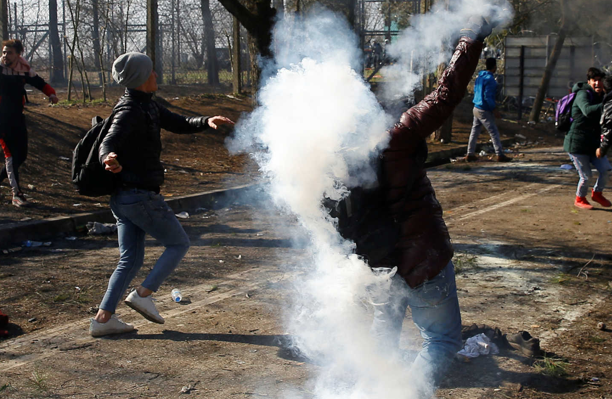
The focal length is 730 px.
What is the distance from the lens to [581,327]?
17.8 ft

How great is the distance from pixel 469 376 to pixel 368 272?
1382 millimetres

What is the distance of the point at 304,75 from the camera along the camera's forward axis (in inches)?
140

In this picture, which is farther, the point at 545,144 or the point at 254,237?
the point at 545,144

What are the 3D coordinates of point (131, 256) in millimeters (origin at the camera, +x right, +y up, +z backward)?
(-1186, -383, -4880)

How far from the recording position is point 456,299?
357cm

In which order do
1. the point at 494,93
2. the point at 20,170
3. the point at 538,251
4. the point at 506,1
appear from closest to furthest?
the point at 506,1, the point at 538,251, the point at 20,170, the point at 494,93

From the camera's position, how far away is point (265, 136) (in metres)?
3.64

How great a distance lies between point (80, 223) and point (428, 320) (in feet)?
20.5

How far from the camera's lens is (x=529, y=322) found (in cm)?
553

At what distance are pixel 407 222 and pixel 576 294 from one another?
338 cm

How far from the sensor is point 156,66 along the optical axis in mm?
22154

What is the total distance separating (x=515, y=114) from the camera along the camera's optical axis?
26.5 meters

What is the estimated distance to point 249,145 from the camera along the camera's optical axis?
4.27 metres

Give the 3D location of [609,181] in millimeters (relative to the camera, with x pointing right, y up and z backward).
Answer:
(5019, 330, -12631)

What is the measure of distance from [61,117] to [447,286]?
37.1 ft

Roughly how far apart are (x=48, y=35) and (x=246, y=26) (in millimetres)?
13664

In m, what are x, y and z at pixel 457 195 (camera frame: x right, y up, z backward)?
(2.30, 0.07, -11.43)

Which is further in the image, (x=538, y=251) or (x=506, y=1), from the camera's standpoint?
(x=538, y=251)

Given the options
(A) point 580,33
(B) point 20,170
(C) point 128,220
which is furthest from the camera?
(A) point 580,33

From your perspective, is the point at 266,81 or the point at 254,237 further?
the point at 254,237

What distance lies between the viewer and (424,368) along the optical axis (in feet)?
11.8

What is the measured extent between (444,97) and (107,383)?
2.49 meters
